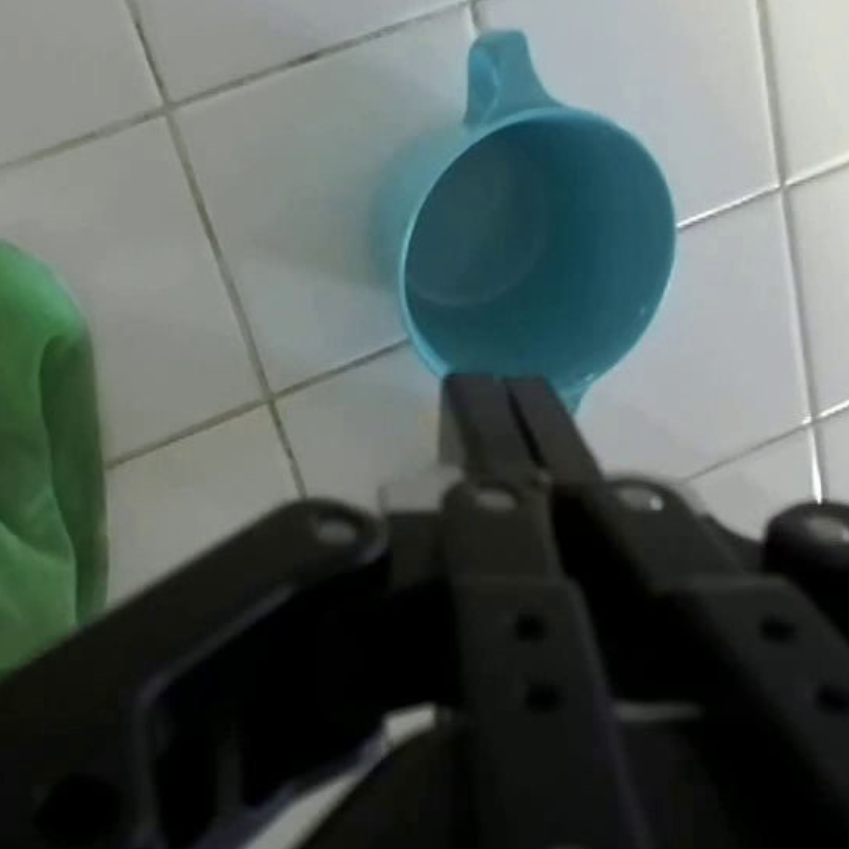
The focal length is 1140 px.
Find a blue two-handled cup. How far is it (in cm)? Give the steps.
Location: (525, 208)
Endpoints: (414, 345), (618, 125)
Apparent span = sqrt((618 - 414)^2 + (345 - 125)^2) = 300 px
Actual span: about 10.3 cm
Distance = focal length * actual span / apparent span = 1140 * 10.3 / 300 = 39.1 cm
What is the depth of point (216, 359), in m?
0.41
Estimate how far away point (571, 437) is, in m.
0.14
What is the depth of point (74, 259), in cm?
38.0
